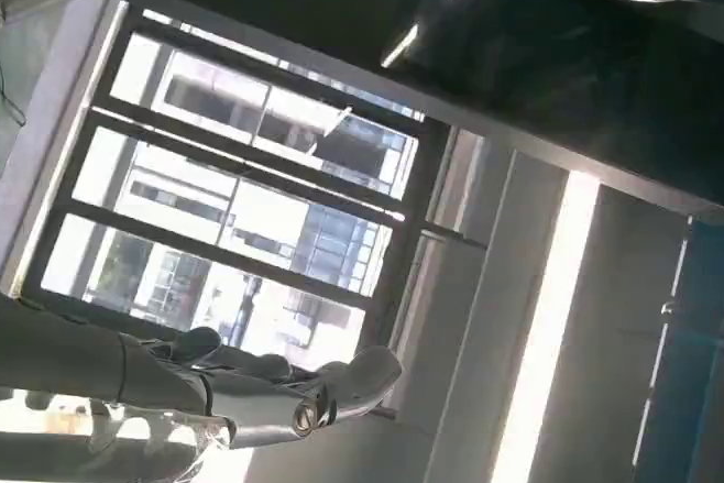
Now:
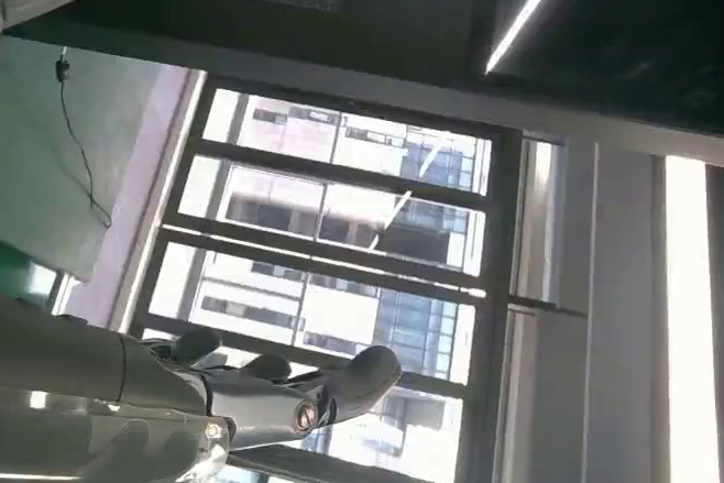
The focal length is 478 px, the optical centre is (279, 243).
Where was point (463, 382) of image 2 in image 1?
[370, 296]
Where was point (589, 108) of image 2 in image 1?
[480, 110]
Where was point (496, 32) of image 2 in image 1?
[416, 18]
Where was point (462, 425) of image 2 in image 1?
[362, 331]
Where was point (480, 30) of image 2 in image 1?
[401, 13]
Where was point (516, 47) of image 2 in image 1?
[431, 43]
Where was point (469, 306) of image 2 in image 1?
[388, 228]
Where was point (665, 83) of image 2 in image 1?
[550, 96]
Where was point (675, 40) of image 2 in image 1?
[569, 55]
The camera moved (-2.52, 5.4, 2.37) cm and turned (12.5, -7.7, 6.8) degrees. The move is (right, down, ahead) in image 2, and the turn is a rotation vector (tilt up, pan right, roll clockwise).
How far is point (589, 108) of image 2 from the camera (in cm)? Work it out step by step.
Match in image 1: (480, 110)
Lens distortion: small
With the camera's turn undone = (480, 110) rotated by (-12.5, 7.7, -6.8) degrees = (538, 186)
Shift in y = 186 - 108 = 78 px
Pixels from centre = 186 - 243 = -57 px
Depth = (focal length × move down - pixels from centre × move ahead) / shift = (478 × 5.4 - (-57) × 2.37) / 78 = (2581.2 - (-135.09)) / 78 = 2716.29 / 78 = 34.8 cm
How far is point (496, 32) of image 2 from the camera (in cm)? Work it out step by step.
Match in image 1: (416, 18)
Lens distortion: small
With the camera's turn undone = (416, 18) rotated by (-12.5, 7.7, -6.8) degrees = (454, 111)
Shift in y = 111 - 32 = 79 px
Pixels from centre = 111 - 243 = -132 px
Depth = (focal length × move down - pixels from centre × move ahead) / shift = (478 × 5.4 - (-132) × 2.37) / 79 = (2581.2 - (-312.84)) / 79 = 2894.04 / 79 = 36.6 cm
